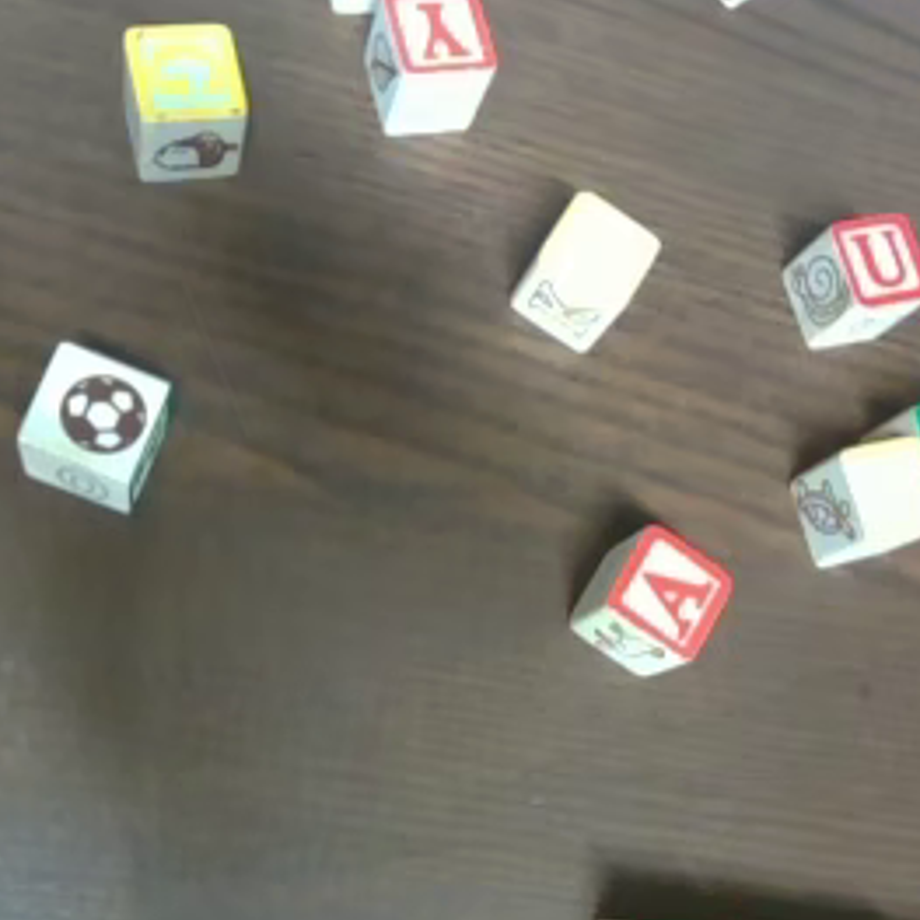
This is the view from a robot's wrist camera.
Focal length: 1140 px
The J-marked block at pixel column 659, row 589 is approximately 3.6cm in width.
